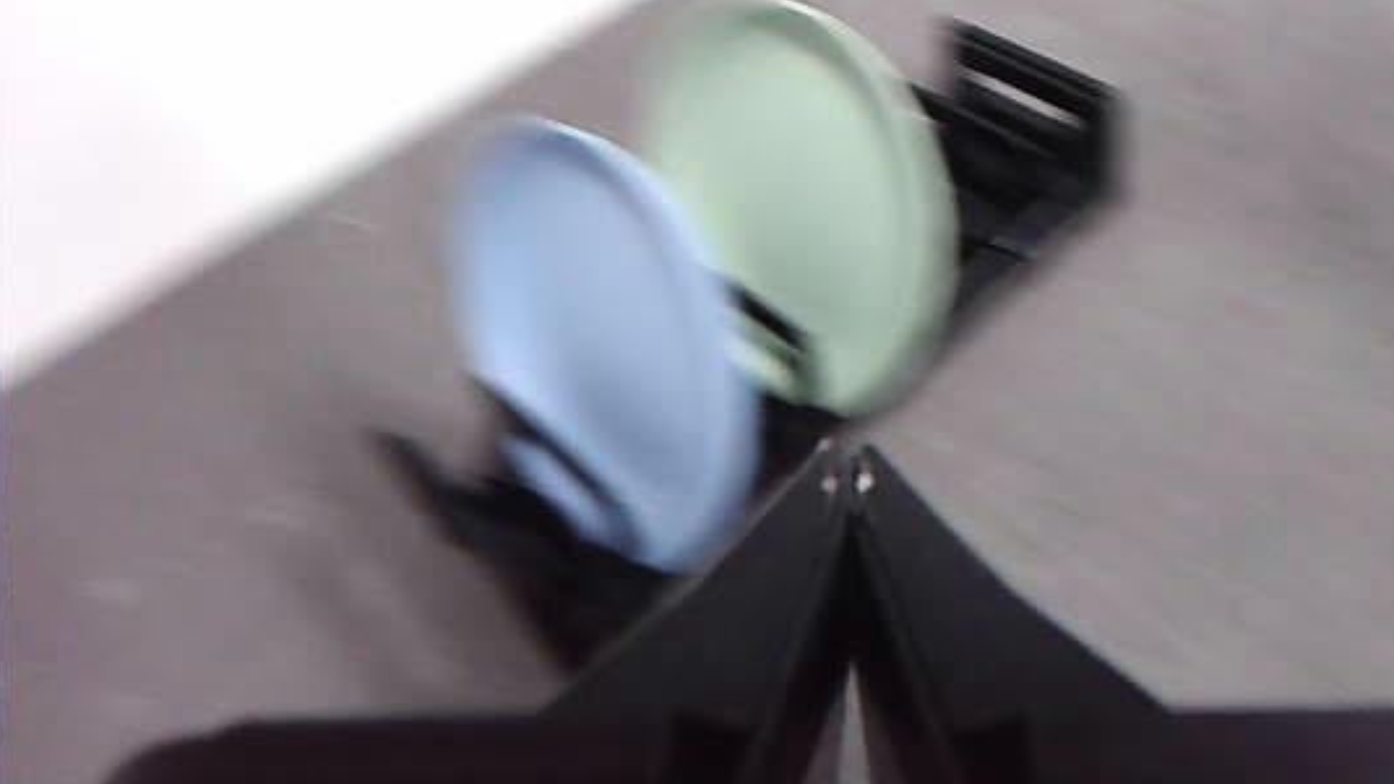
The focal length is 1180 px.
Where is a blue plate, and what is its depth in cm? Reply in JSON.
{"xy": [595, 311], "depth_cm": 54.8}
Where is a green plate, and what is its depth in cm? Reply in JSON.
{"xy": [796, 147], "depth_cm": 59.0}
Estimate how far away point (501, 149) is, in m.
0.54
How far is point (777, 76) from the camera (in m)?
0.58
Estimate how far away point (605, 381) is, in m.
0.56
